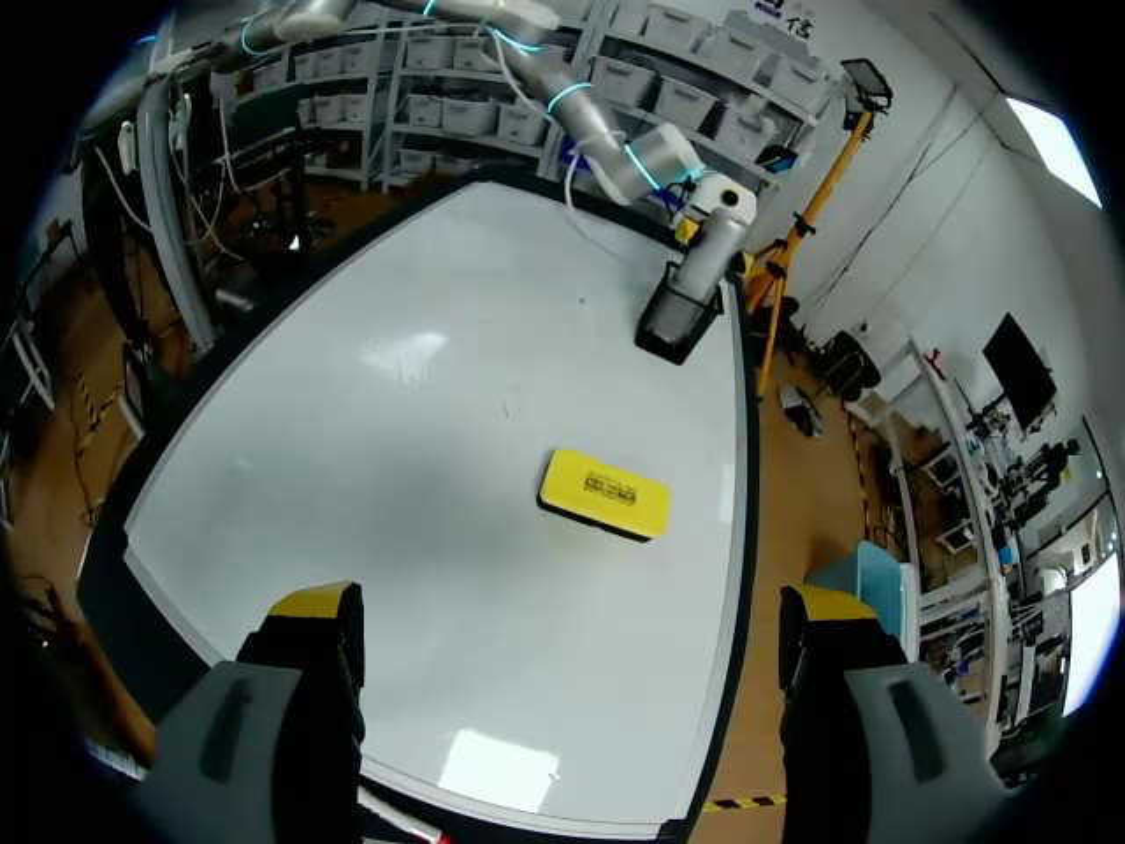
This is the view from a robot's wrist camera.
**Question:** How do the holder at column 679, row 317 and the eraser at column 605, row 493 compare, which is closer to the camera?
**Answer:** the eraser

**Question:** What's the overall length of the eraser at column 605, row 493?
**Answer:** approximately 11 centimeters

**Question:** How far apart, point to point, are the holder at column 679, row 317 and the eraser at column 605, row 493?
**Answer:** approximately 24 centimeters

